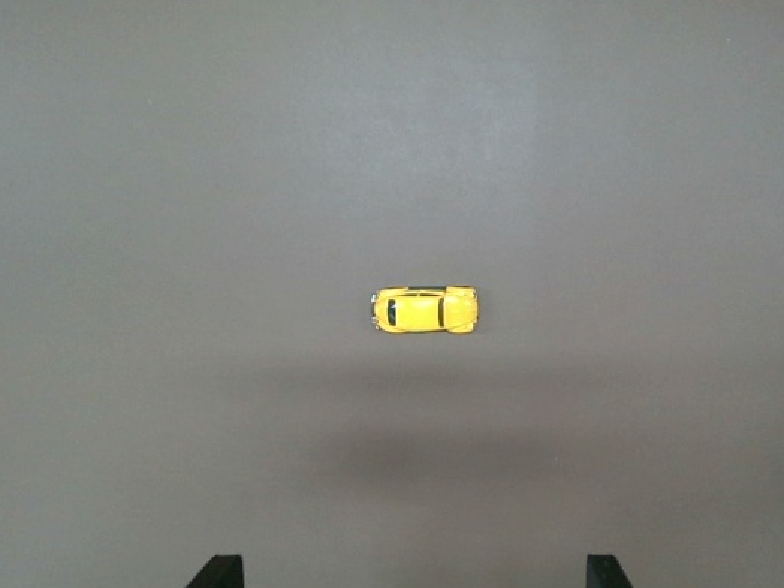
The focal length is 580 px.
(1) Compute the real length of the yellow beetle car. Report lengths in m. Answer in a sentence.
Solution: That's around 0.107 metres.
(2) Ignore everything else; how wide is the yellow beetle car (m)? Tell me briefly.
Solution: The yellow beetle car: about 0.045 metres.
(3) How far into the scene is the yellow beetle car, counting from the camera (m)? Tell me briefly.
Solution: Approximately 0.573 metres.
